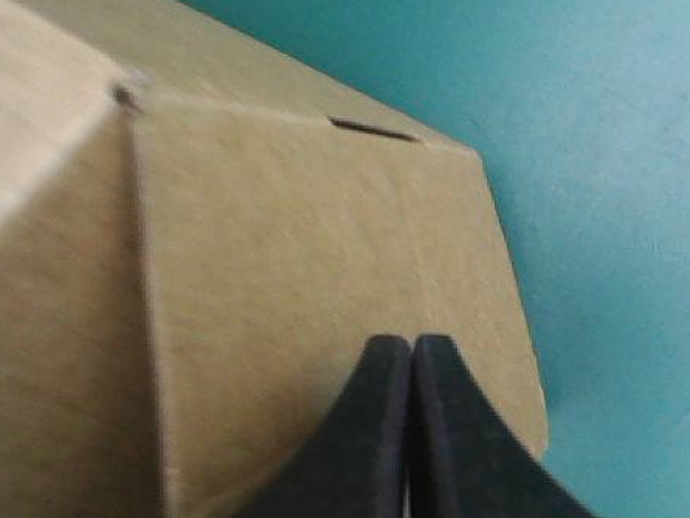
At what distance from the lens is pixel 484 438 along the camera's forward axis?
8.9 centimetres

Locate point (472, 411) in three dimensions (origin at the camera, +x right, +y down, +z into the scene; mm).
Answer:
(16, 19, 95)

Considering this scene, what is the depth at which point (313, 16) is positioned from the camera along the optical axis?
0.318 m

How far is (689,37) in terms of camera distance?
0.889 ft

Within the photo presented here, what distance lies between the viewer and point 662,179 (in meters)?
0.274

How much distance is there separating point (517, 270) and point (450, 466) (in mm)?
216

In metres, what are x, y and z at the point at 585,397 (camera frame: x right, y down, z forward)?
(0.089, 0.051, 0.284)

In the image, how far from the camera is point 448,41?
300 mm

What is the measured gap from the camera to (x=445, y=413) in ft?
0.310

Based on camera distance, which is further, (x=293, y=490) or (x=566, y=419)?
(x=566, y=419)

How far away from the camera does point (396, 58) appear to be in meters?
0.307

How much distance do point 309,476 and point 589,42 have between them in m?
0.247

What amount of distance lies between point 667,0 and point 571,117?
5.5 cm

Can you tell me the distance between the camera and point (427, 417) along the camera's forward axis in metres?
0.095

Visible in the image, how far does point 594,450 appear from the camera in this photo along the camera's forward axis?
0.284 meters

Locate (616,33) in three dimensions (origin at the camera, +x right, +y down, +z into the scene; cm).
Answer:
(10.3, -8.6, 28.0)

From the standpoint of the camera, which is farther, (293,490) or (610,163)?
(610,163)

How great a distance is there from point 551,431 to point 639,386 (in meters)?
0.037

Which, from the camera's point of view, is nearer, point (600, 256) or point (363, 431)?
point (363, 431)

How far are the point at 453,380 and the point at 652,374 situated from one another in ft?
0.661
